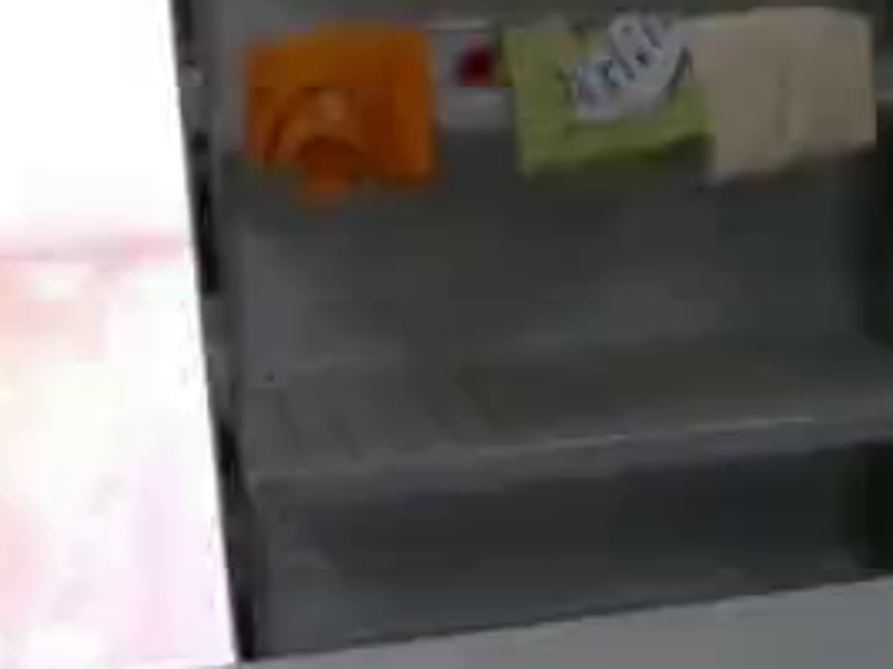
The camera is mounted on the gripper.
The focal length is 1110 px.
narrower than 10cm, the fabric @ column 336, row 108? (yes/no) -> no
